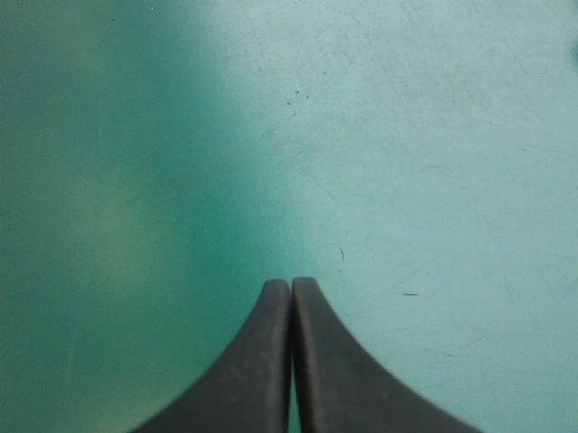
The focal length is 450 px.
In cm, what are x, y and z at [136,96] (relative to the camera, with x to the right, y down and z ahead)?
(-13.2, -8.7, 39.7)

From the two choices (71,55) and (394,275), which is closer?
(394,275)

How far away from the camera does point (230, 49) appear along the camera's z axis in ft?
1.33

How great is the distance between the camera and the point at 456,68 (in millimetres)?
366

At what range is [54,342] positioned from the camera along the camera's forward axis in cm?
30.9

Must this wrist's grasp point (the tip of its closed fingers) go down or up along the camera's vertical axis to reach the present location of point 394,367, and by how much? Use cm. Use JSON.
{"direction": "down", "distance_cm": 7.5}

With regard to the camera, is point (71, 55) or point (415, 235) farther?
point (71, 55)

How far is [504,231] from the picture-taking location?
303mm

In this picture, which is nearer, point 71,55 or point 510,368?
point 510,368

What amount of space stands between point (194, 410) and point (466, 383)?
0.25 meters

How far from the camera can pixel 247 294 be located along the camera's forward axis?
1.002ft

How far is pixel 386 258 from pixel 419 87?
148mm

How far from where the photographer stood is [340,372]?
0.242 ft

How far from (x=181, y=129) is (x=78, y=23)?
0.601ft

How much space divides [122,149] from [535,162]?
31.8cm

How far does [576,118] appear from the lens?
33.2 centimetres

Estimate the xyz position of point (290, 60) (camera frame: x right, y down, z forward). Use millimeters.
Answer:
(4, -117, 392)

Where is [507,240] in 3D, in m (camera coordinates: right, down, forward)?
(0.148, 0.031, 0.301)

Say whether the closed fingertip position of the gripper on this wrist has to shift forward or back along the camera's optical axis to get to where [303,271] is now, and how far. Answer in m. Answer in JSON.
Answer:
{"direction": "forward", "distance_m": 0.188}

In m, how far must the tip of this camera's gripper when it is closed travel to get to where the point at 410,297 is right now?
0.19

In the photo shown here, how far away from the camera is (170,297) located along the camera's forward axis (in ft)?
1.02

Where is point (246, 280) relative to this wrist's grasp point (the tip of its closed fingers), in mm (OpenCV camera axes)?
(-29, 28, 190)

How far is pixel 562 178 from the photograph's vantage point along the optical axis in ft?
1.03

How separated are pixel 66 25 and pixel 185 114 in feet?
0.60

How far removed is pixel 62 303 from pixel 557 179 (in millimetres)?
358
